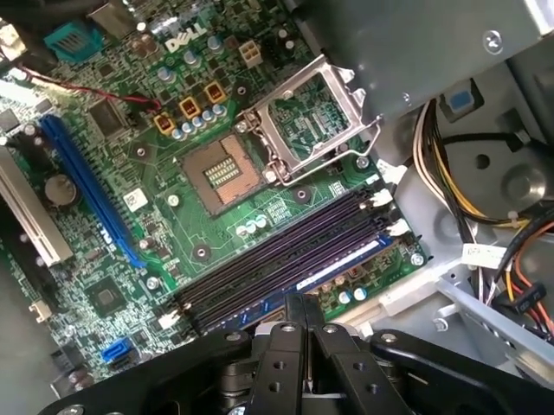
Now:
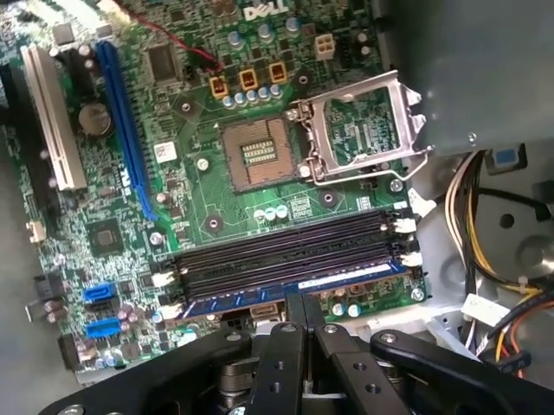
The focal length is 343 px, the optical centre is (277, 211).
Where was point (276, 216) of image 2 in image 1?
[257, 227]
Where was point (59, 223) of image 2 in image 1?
[59, 297]
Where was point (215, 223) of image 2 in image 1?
[203, 251]
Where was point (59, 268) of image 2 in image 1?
[72, 338]
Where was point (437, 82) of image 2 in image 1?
[365, 53]
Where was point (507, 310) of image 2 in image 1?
[504, 249]
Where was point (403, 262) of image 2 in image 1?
[391, 233]
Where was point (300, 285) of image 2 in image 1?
[298, 286]
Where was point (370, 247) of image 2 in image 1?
[357, 228]
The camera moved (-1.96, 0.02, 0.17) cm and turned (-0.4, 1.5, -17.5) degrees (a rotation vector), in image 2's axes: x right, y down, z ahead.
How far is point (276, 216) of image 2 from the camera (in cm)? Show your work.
In image 1: (257, 227)
Lens distortion: small
Without the rotation = (257, 227) rotated by (0.4, -1.5, 17.5) degrees = (245, 217)
Shift in x = 245 − 276 = -31 px
Pixels from centre = 245 − 277 = -32 px
Depth = (focal length × move right − pixels from centre × move ahead) ÷ shift = (343 × (-1.96) − (-32) × 0.17) ÷ (-31) = (-672.28 − (-5.44)) ÷ (-31) = -666.84 ÷ (-31) = 21.5 cm
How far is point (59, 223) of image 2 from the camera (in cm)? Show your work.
In image 1: (59, 297)
Lens distortion: small
Without the rotation = (59, 297) rotated by (0.4, -1.5, 17.5) degrees = (31, 224)
Shift in x = 31 − 59 = -28 px
Pixels from centre = 31 − 277 = -246 px
Depth = (focal length × move right − pixels from centre × move ahead) ÷ shift = (343 × (-1.96) − (-246) × 0.17) ÷ (-28) = (-672.28 − (-41.82)) ÷ (-28) = -630.46 ÷ (-28) = 22.5 cm
